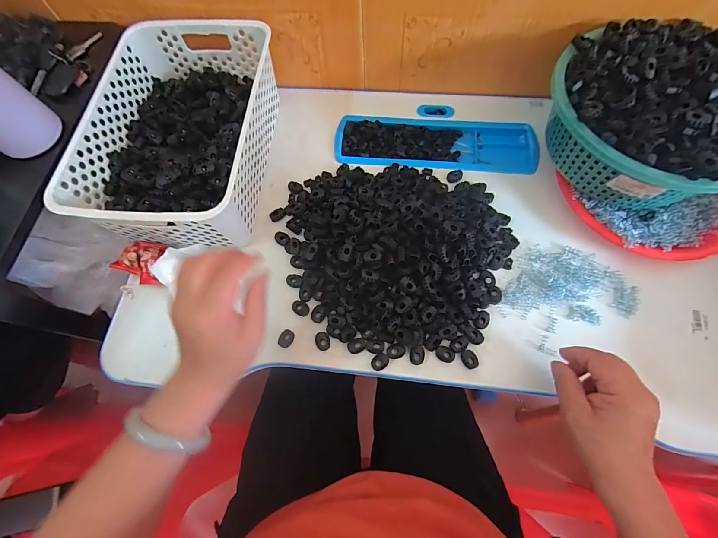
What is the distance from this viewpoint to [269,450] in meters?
0.51

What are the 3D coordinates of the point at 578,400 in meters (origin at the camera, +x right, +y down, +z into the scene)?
(0.201, 0.120, 0.304)

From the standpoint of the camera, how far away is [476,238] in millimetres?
429

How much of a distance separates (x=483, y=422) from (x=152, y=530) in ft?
2.95

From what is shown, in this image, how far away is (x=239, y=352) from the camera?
287 mm

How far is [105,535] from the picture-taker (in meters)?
0.26

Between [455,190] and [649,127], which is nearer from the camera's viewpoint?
[649,127]

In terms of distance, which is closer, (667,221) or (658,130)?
(658,130)

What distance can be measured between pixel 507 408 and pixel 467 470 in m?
0.58

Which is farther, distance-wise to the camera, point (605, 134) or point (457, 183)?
point (457, 183)

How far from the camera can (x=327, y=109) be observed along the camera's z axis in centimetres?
55.1

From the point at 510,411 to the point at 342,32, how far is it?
0.96 m

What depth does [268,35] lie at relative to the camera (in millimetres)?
453

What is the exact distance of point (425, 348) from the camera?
1.283ft

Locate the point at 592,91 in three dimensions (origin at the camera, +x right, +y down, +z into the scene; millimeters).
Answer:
(257, -195, 366)

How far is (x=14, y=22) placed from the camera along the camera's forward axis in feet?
1.58

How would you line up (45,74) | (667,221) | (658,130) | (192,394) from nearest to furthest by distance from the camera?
(192,394) → (658,130) → (667,221) → (45,74)

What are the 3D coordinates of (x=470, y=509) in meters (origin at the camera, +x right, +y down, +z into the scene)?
(0.117, 0.253, 0.350)

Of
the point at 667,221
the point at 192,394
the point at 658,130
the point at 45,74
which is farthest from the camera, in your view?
the point at 45,74

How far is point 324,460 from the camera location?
52.7cm

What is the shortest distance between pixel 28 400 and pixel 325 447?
559 mm

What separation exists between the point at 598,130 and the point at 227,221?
0.41m

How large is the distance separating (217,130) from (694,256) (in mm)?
643
